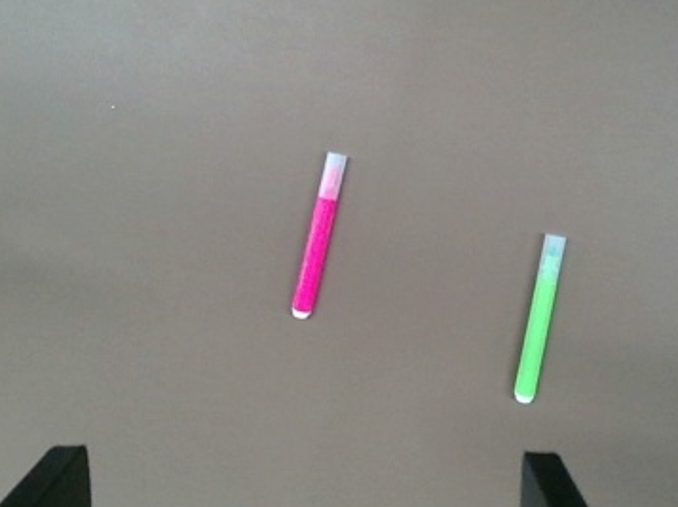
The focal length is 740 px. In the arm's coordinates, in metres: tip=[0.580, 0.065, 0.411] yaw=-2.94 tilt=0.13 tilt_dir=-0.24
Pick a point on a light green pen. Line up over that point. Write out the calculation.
Light green pen: at (553, 242)
Going straight down, the gripper lands at: (404, 245)
Offset right in the image ≈ 0.113 m
Offset up in the image ≈ 0.002 m
Image right, in the arm's axes = (cos(yaw), sin(yaw)) = (cos(-2.94), sin(-2.94)) = (-0.980, -0.200)
Image up, in the arm's axes = (-sin(yaw), cos(yaw)) = (0.200, -0.980)
Move = offset right × image right + offset up × image up = 0.113 × (-0.980, -0.200) + 0.002 × (0.200, -0.980) = (-0.110, -0.025) m
New position = tip + move = (0.580, 0.065) + (-0.110, -0.025) = (0.470, 0.040) m
Distance to move = √((-0.110)² + (-0.025)²) = 0.113 m
Lined up before moving (within 0.02 m)? 0.113 ≥ 0.02, so no
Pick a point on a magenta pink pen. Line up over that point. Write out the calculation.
Magenta pink pen: at (333, 169)
Going straight down, the gripper lands at: (404, 245)
Offset right in the image ≈ -0.055 m
Offset up in the image ≈ 0.060 m
Image right, in the arm's axes = (cos(yaw), sin(yaw)) = (cos(-2.94), sin(-2.94)) = (-0.980, -0.200)
Image up, in the arm's axes = (-sin(yaw), cos(yaw)) = (0.200, -0.980)
Move = offset right × image right + offset up × image up = -0.055 × (-0.980, -0.200) + 0.060 × (0.200, -0.980) = (0.066, -0.048) m
New position = tip + move = (0.580, 0.065) + (0.066, -0.048) = (0.646, 0.017) m
Distance to move = √(0.066² + (-0.048)²) = 0.082 m
Lined up before moving (within 0.02 m)? 0.082 ≥ 0.02, so no
